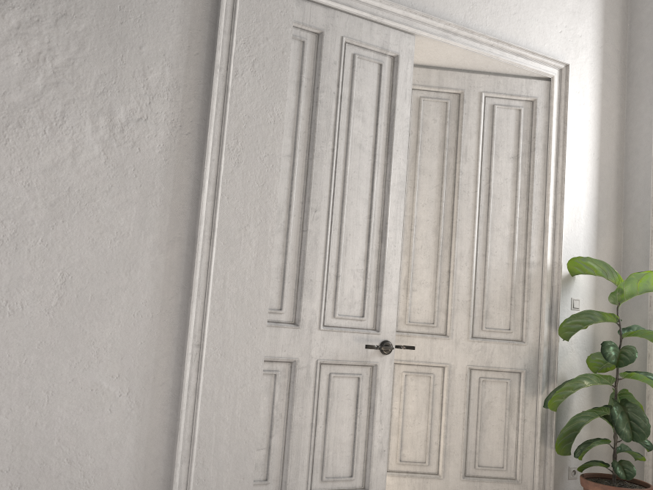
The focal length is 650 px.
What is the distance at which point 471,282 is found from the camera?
411 centimetres

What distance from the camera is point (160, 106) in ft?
10.2

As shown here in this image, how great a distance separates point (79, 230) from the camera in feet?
9.52

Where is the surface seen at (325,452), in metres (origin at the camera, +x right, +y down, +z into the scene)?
(0.00, 1.09, 3.40)

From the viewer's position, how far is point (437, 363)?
4039 mm

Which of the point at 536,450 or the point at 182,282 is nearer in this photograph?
the point at 182,282

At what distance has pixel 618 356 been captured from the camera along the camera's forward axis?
368cm

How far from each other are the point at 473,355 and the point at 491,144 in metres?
1.37

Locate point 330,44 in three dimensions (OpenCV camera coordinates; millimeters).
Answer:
(25, -1099, 3583)

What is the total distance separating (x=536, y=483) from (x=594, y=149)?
2239mm

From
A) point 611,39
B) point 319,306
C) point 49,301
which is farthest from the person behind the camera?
point 611,39

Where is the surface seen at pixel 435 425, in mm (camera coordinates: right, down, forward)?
(679, 1124, 4018)

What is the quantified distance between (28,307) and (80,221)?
0.43 meters

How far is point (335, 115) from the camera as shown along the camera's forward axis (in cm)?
356

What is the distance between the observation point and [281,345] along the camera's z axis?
3315 mm

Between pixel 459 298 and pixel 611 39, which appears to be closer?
pixel 459 298

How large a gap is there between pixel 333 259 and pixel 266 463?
111 cm

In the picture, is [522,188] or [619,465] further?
[522,188]

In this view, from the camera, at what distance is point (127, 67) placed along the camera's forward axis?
3.06 meters

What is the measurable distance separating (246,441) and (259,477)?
21 centimetres

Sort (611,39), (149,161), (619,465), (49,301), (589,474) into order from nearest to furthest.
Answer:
(49,301) → (149,161) → (619,465) → (589,474) → (611,39)

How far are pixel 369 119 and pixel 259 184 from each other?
0.80 meters

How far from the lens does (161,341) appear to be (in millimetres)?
3028
